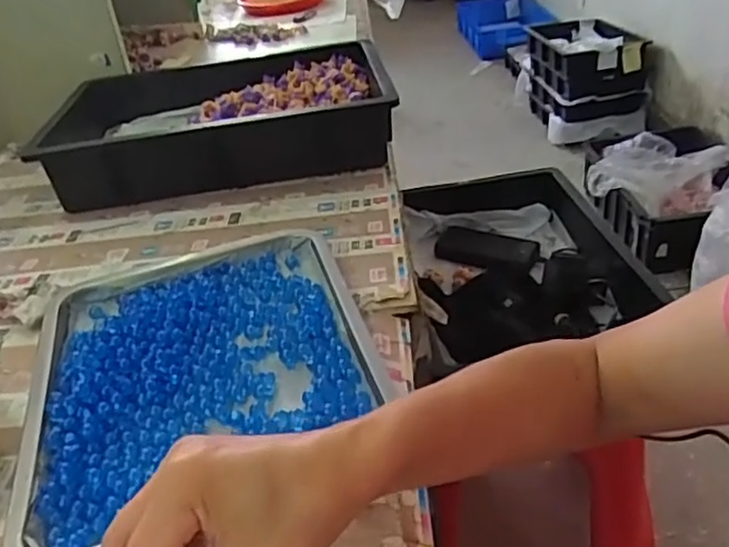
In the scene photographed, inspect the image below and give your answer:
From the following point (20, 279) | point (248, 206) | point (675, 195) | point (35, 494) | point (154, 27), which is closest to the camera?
point (35, 494)

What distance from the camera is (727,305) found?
338mm

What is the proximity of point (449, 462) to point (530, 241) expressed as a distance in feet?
2.468

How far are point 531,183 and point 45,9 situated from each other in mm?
791

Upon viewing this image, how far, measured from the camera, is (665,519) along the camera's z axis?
1.165 m

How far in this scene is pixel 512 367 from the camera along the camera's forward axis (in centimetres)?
39.5

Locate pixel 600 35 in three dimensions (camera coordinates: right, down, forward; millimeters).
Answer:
(761, -766, 2136)

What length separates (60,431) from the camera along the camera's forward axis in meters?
0.485

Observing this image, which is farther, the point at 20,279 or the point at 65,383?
the point at 20,279

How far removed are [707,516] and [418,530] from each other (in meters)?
0.960

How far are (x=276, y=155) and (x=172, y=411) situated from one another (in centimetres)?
40.6

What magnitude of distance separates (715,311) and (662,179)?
60.76 inches

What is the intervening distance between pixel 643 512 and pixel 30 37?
117.6 centimetres

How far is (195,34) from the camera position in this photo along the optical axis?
57.26 inches

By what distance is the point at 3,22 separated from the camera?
1004 mm

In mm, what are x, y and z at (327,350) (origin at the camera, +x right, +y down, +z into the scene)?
(-29, 60, 533)

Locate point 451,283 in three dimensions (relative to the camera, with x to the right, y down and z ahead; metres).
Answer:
(0.129, 0.014, 0.998)

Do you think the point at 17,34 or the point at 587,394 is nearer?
the point at 587,394

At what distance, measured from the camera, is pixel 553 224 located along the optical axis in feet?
3.533

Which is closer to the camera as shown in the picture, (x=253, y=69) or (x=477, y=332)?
(x=477, y=332)

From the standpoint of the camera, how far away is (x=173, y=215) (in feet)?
2.567

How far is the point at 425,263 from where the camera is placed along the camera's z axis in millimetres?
1048

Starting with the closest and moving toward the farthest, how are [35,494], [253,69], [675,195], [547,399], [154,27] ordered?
[547,399], [35,494], [253,69], [154,27], [675,195]
